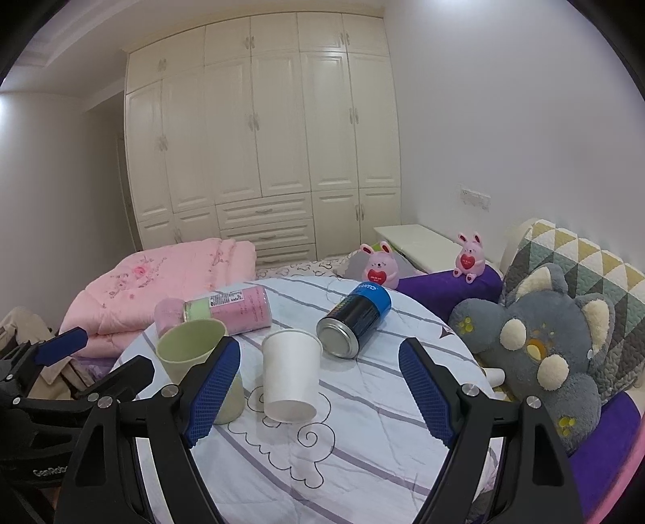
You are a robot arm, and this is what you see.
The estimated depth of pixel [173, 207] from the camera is 1.8 meters.
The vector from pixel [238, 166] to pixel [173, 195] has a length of 0.6 meters.
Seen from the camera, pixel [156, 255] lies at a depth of 1.3 meters.
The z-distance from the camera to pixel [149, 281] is 1.0 meters.
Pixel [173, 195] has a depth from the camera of 1.7 meters.
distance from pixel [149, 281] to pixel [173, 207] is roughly 1.1 meters
